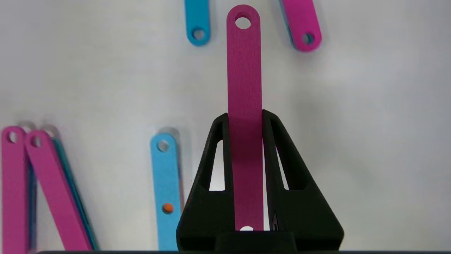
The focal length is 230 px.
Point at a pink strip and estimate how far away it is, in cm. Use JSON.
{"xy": [244, 70], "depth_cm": 12.4}
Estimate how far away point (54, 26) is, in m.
0.188
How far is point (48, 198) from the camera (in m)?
0.185
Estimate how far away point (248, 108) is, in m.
0.127
